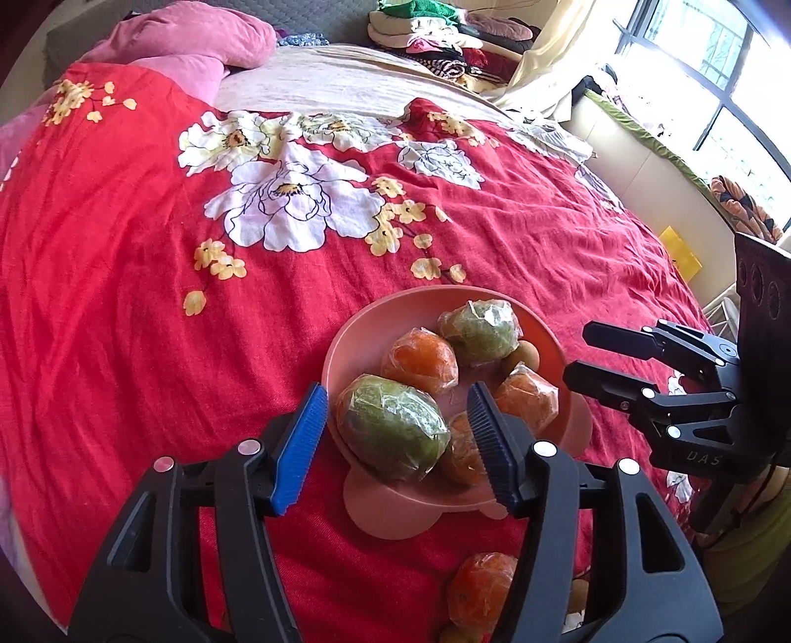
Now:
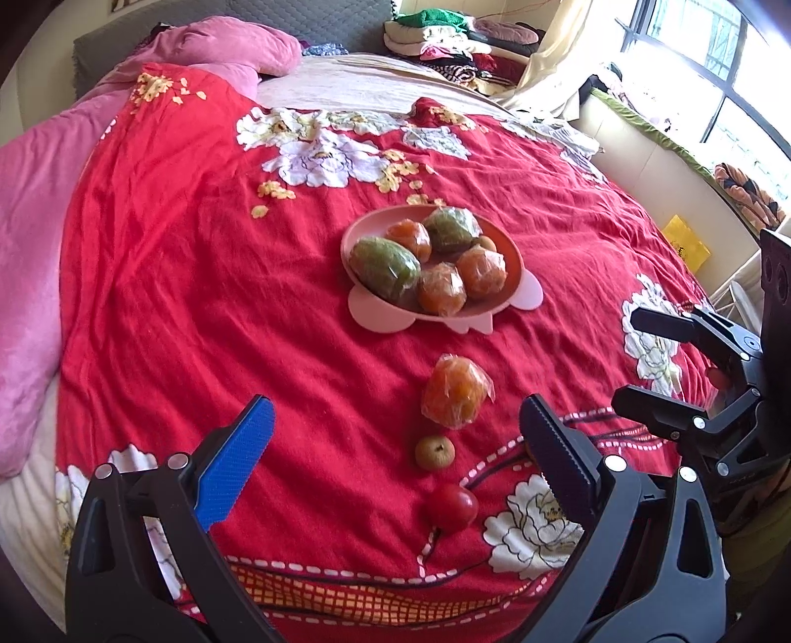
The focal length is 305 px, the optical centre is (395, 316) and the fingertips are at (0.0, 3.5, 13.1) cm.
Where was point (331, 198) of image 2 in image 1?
[300, 276]
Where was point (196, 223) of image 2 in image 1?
[113, 317]
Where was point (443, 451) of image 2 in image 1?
out of view
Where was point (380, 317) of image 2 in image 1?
[393, 520]
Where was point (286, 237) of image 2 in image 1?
[234, 362]
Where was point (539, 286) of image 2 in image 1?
[588, 410]
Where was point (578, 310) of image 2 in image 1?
[622, 428]
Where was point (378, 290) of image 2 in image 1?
[387, 477]
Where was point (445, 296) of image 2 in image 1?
[483, 474]
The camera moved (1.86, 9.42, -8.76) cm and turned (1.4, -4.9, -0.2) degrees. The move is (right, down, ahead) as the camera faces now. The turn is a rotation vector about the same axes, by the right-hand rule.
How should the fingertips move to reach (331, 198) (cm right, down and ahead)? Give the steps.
Match in image 1: (300, 276)
Lens distortion: too large to triangulate
Estimated depth ≈ 27.6 cm
Right of the camera ≈ -6.2 cm
Down from the camera ≈ -11.5 cm
Offset = (right, down, depth) - fingertips = (-6.2, -11.5, 27.6) - (0.0, 3.5, 13.1) = (-6.2, -15.0, 14.5) cm
If I closed now, would that point be between the fingertips? no
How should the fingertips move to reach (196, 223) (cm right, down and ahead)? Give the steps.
Match in image 1: (113, 317)
Lens distortion: too large to triangulate
Estimated depth ≈ 24.0 cm
Right of the camera ≈ -19.3 cm
Down from the camera ≈ -9.1 cm
Offset = (right, down, depth) - fingertips = (-19.3, -9.1, 24.0) - (0.0, 3.5, 13.1) = (-19.3, -12.6, 10.9) cm
If I closed now, would that point be between the fingertips? no
